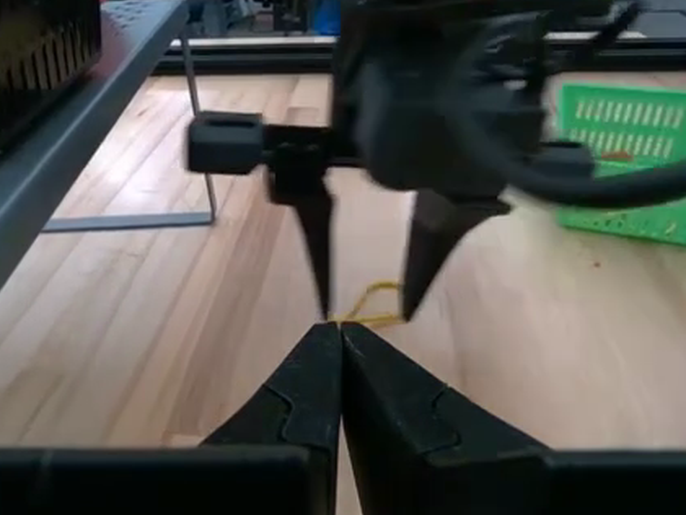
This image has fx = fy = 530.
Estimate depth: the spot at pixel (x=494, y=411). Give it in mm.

258 mm.

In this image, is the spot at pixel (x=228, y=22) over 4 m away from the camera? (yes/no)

No.

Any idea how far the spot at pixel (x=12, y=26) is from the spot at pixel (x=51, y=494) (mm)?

170 mm.

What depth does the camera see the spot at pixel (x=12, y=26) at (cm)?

15.3 cm.

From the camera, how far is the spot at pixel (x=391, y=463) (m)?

0.071 m.

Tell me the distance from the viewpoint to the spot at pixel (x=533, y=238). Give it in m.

0.374 m.

